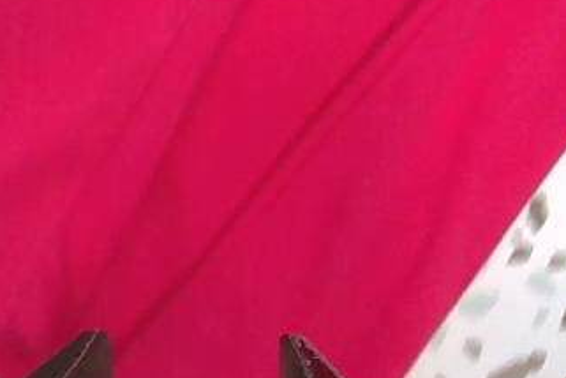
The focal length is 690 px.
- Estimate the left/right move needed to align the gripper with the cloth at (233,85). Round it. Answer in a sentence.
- The TCP must translate sideways to align with the cloth, by 1 centimetre right.
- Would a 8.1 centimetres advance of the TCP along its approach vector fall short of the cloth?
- yes
